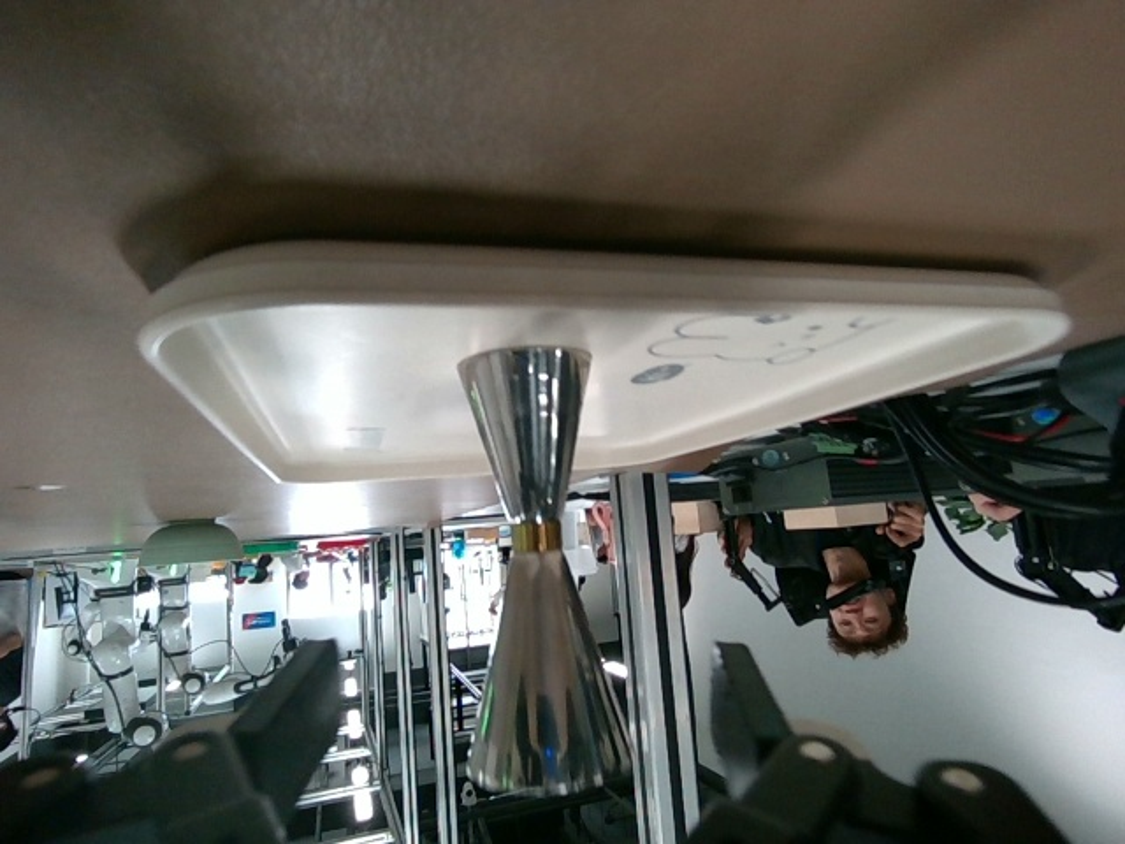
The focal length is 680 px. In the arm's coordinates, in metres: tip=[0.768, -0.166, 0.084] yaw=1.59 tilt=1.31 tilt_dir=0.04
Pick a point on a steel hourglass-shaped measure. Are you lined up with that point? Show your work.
Steel hourglass-shaped measure: pixel (529, 579)
Going straight down, the gripper lands at: (493, 334)
Offset right in the image ≈ 0.002 m
Offset up in the image ≈ -0.026 m
Image right, in the arm's axes = (cos(yaw), sin(yaw)) = (cos(1.59), sin(1.59)) = (-0.019, 1.000)
Image up, in the arm's axes = (-sin(yaw), cos(yaw)) = (-1.000, -0.019)
Move = offset right · image right + offset up · image up = 0.002 · (-0.019, 1.000) + (-0.026) · (-1.000, -0.019) = (0.026, 0.002) m
Goal = tip + move = (0.768, -0.166) + (0.026, 0.002) = (0.794, -0.164) m
Distance to move = √(0.026² + 0.002²) = 0.026 m
Lined up (within 0.02 m)? 0.026 ≥ 0.02, so no
